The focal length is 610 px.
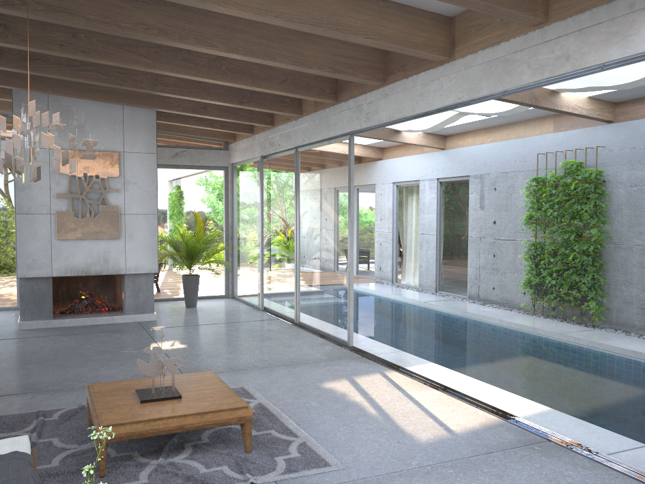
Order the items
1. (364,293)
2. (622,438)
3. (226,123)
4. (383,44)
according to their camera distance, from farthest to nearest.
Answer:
1. (364,293)
2. (226,123)
3. (383,44)
4. (622,438)

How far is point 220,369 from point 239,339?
1610 millimetres

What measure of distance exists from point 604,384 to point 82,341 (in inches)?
254

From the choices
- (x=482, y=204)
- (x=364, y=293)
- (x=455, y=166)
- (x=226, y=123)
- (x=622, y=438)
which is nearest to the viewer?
(x=622, y=438)

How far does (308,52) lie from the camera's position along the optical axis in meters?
6.22

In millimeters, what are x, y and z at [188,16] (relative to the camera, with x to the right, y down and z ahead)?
(-1262, -2114, 5702)

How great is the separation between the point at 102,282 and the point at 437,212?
275 inches

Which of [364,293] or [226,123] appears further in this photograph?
[364,293]

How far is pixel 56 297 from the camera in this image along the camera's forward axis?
1104 centimetres

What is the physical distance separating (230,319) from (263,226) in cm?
188

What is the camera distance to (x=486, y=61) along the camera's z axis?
16.7 feet

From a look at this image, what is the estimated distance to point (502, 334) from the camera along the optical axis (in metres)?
8.98

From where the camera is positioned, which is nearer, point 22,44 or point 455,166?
point 22,44

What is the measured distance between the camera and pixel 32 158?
12.9ft

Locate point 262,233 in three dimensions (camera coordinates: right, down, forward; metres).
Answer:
(-1.07, -0.14, 10.74)

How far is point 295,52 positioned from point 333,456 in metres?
3.94

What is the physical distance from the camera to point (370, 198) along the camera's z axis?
1586 cm

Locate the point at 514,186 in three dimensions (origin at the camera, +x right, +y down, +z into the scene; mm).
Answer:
(3459, -993, 10898)

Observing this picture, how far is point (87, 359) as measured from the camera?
7129 mm

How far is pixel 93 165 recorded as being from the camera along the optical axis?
9.24 metres

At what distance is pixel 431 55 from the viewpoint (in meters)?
5.49

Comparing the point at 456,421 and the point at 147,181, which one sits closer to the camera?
the point at 456,421

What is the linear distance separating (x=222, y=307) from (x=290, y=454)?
7.04m
